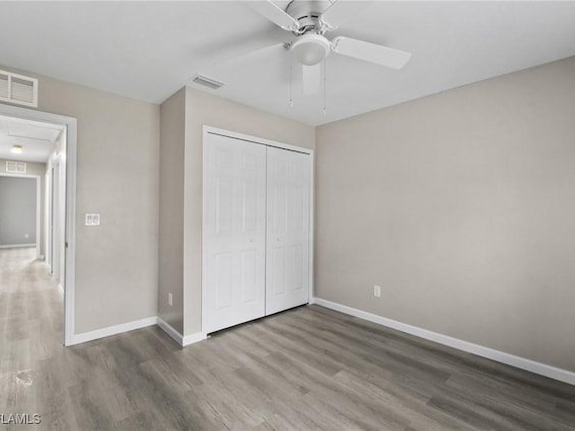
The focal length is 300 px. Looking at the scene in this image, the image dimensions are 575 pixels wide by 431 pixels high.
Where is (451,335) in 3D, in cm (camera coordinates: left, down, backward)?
(-157, 116, -281)

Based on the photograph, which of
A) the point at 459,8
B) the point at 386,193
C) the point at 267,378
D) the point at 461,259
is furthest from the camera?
the point at 386,193

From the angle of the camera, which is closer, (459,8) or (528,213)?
(459,8)

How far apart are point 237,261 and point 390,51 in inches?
96.0

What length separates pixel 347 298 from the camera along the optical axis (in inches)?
146

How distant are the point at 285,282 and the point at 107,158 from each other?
7.91 ft

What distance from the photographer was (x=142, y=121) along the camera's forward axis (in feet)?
10.6

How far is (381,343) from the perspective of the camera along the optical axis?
2870mm

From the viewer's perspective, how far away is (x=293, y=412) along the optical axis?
74.9 inches

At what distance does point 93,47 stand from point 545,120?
3506 millimetres

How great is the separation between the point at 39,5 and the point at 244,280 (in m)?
2.70

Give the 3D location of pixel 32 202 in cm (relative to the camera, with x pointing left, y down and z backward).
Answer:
(791, -41, -940)

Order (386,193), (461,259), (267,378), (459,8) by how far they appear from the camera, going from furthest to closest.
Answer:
(386,193) → (461,259) → (267,378) → (459,8)

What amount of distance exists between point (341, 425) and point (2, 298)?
190 inches

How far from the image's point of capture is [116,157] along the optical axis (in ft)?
10.1

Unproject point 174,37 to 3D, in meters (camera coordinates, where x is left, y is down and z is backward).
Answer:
(0.78, -1.23, -2.07)

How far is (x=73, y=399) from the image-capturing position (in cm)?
203

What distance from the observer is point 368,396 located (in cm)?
206

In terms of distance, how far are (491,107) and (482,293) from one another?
1.65 metres

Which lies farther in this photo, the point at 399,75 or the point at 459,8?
the point at 399,75

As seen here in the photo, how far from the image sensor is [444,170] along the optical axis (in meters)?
2.87

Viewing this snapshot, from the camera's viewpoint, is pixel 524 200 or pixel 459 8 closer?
pixel 459 8

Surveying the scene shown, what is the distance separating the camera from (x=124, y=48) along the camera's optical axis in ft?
7.28
